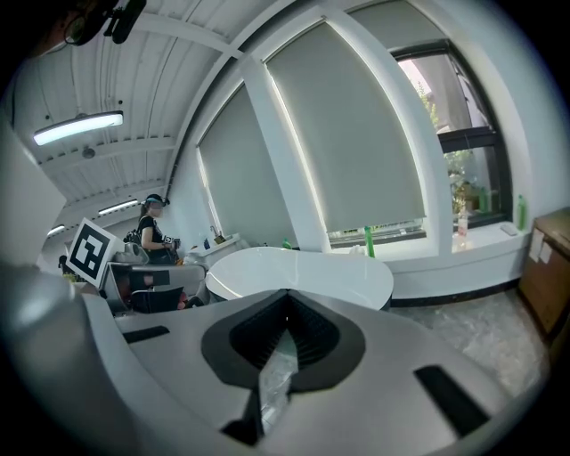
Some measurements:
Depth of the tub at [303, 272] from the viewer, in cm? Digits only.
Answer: 105.4
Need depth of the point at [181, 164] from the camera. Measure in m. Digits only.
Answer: 2.101
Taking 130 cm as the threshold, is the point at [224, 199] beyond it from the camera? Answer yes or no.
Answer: yes
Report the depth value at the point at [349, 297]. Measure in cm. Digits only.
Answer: 80.6
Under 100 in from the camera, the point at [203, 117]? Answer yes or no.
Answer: yes
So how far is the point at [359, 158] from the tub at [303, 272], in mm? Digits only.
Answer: 954
